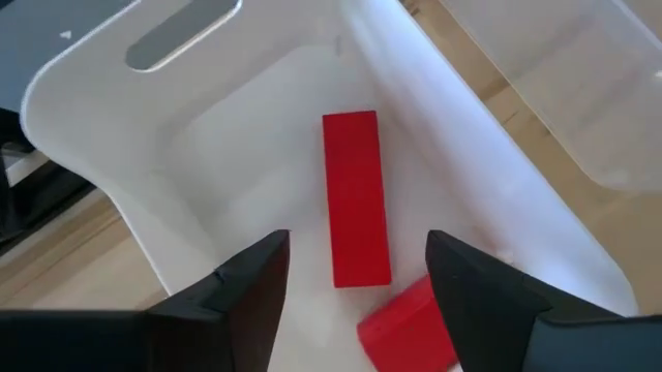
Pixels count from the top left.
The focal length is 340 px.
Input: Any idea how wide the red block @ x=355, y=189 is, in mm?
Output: 28 mm
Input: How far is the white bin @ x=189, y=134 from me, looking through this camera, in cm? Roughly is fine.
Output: 20 cm
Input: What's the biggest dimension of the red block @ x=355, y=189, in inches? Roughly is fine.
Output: 4 in
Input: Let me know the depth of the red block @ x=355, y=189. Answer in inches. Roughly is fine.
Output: 7 in
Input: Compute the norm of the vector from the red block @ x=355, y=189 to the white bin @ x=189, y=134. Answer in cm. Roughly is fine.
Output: 10 cm
